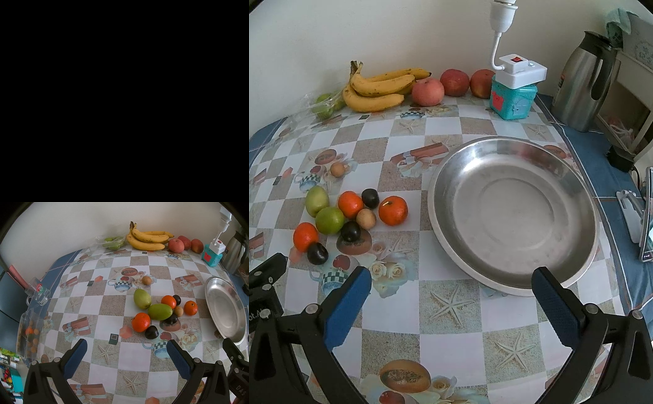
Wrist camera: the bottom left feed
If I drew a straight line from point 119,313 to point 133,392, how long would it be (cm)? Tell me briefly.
A string stretched from point 119,313 to point 133,392 would measure 18.7cm.
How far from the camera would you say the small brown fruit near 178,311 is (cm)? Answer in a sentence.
The camera sees the small brown fruit near 178,311 at a depth of 18.8cm.
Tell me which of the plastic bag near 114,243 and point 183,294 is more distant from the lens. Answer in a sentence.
Comparing point 183,294 and the plastic bag near 114,243, the more distant object is the plastic bag near 114,243.
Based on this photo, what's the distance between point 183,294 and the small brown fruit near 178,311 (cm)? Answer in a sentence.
Point 183,294 and the small brown fruit near 178,311 sit about 7.3cm from each other.
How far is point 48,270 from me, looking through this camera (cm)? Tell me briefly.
Point 48,270 appears at a camera distance of 43.9cm.
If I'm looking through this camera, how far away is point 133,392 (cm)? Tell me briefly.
Along the camera's viewing axis, point 133,392 is 14.4cm out.
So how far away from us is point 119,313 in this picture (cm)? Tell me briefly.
The image puts point 119,313 at a depth of 22.9cm.
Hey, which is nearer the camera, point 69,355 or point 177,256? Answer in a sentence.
Of point 177,256 and point 69,355, the one nearer the lens is point 69,355.
